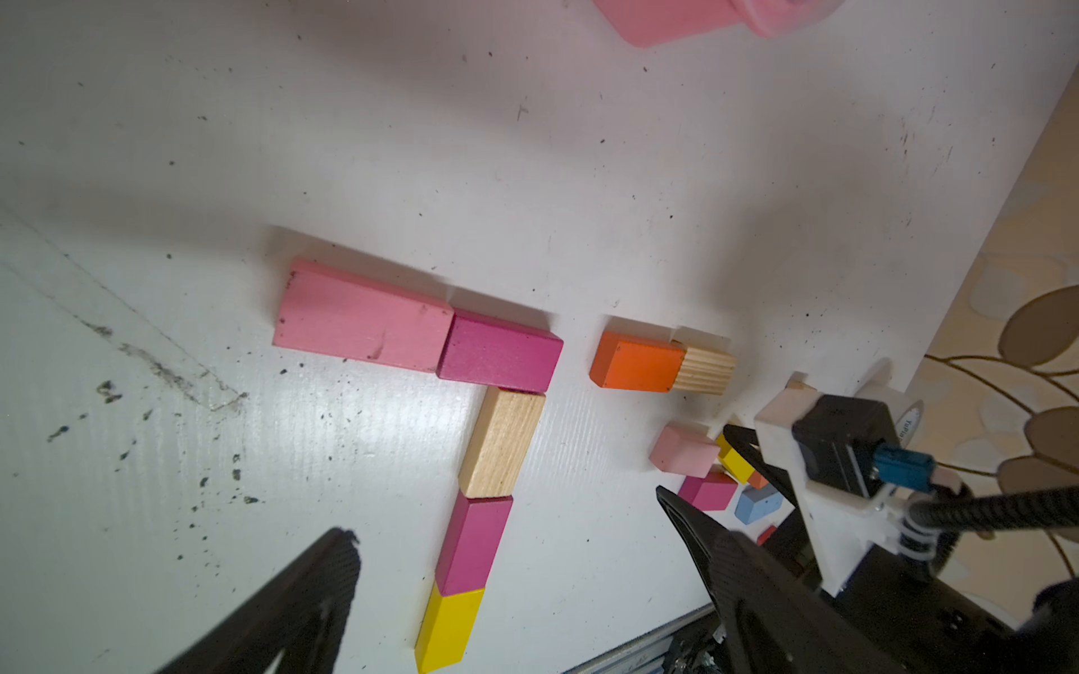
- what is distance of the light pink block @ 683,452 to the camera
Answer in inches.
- It's roughly 11.2in from the lens.
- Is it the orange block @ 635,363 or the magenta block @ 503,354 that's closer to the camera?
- The magenta block sits closer.
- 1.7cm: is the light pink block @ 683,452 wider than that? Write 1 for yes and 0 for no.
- 1
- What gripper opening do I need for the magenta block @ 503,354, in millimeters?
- Roughly 31mm.
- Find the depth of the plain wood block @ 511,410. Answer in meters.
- Looks like 0.195m.
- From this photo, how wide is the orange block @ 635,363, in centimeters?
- Maybe 3.1cm.
